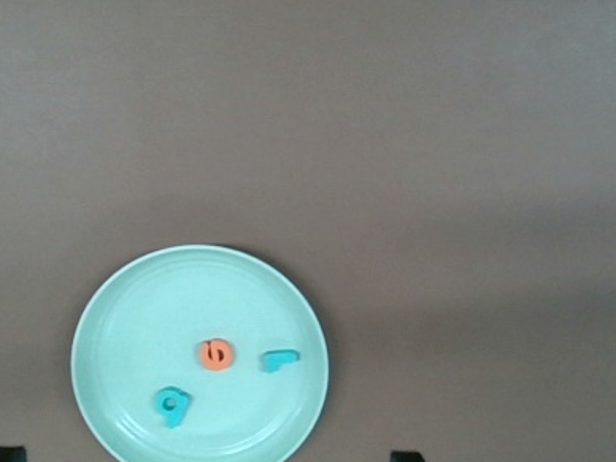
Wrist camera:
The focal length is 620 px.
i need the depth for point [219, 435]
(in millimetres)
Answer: 495 millimetres
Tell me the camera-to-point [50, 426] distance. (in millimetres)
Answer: 494 millimetres
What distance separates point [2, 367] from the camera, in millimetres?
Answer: 484 millimetres
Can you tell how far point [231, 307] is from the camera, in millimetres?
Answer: 478 millimetres
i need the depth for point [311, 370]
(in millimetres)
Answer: 480 millimetres
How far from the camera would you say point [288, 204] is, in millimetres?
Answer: 474 millimetres
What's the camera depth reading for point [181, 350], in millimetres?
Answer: 482 millimetres
